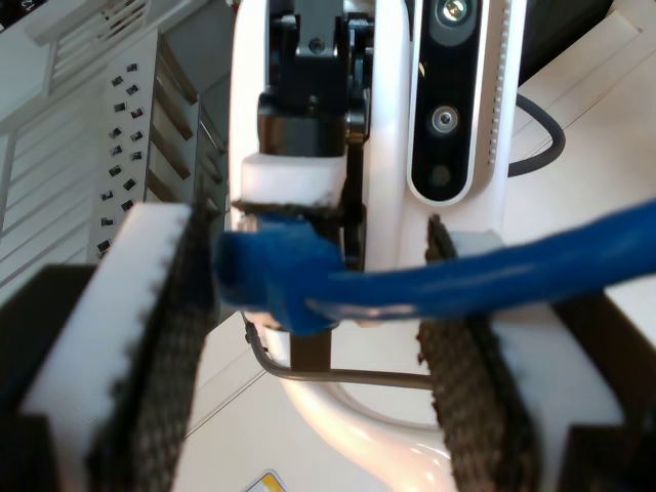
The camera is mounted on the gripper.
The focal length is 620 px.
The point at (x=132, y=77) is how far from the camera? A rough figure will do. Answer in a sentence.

Measured from the camera, the point at (x=132, y=77) is 352cm away.

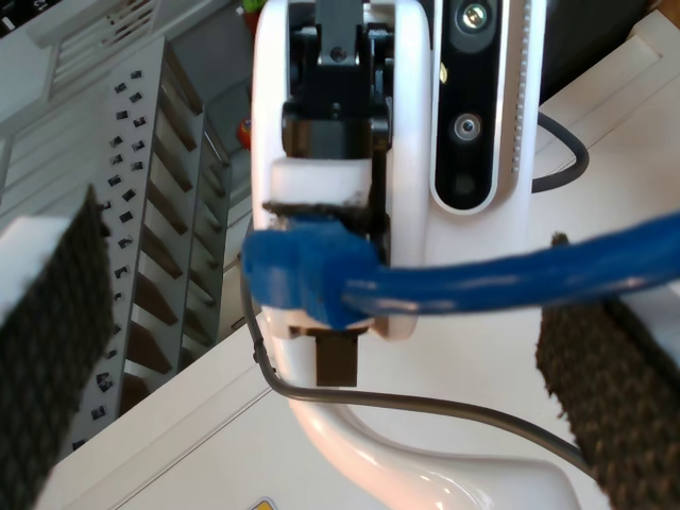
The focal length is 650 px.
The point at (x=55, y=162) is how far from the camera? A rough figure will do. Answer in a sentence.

Measured from the camera, the point at (x=55, y=162) is 339cm away.

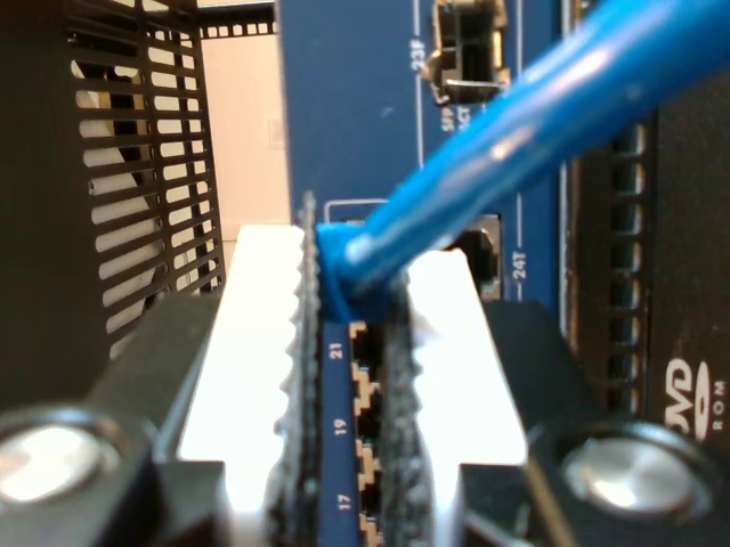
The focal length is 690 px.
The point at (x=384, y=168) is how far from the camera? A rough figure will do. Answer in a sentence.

Measured from the camera, the point at (x=384, y=168) is 11cm away.

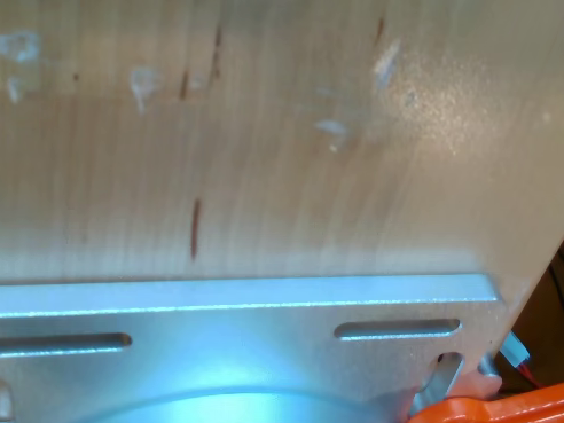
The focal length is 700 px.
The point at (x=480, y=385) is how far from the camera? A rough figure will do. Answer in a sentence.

Measured from the camera, the point at (x=480, y=385) is 19cm away.

